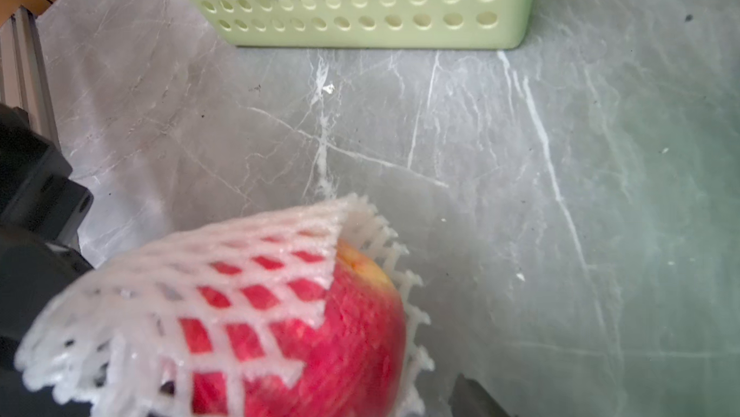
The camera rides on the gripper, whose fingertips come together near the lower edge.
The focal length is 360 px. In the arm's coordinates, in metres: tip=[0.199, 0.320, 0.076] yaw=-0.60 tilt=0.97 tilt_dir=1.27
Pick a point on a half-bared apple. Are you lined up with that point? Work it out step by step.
Half-bared apple: pixel (334, 360)
Spot straight below the gripper: (322, 400)
Error right in the image ≈ 0.012 m
Error up in the image ≈ 0.008 m
Image right, in the arm's axes = (cos(yaw), sin(yaw)) = (cos(-0.60), sin(-0.60)) = (0.825, -0.565)
Image up, in the arm's axes = (-sin(yaw), cos(yaw)) = (0.565, 0.825)
Move = error right × image right + error up × image up = 0.012 × (0.825, -0.565) + 0.008 × (0.565, 0.825) = (0.014, 0.000) m
Goal = tip + move = (0.199, 0.320) + (0.014, 0.000) = (0.213, 0.320) m
Length of the move = √(0.014² + 0.000²) = 0.014 m
Lined up (within 0.02 m)? 0.014 < 0.02, so yes
